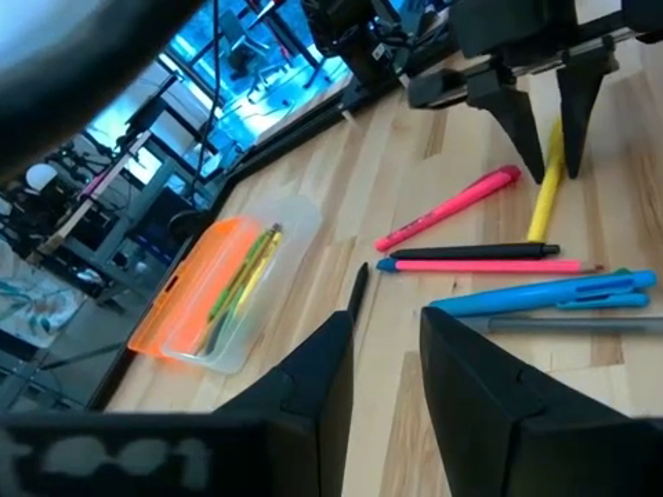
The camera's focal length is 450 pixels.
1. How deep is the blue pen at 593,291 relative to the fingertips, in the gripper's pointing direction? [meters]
0.119 meters ahead.
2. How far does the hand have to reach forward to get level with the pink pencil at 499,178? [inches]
Roughly 9.9 inches.
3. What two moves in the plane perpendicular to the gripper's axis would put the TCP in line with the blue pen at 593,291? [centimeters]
Shift 11.9 centimeters to the right and 4.5 centimeters down.
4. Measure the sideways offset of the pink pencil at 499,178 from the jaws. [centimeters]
Roughly 10.5 centimeters to the right.
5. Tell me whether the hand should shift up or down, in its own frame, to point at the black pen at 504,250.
It's down.
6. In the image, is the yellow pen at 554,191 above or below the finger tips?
The yellow pen at 554,191 appears above the finger tips in the image.
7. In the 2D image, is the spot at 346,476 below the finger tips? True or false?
True.
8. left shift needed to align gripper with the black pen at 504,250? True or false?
False
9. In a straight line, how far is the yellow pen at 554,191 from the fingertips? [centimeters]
Distance is 25.1 centimeters.
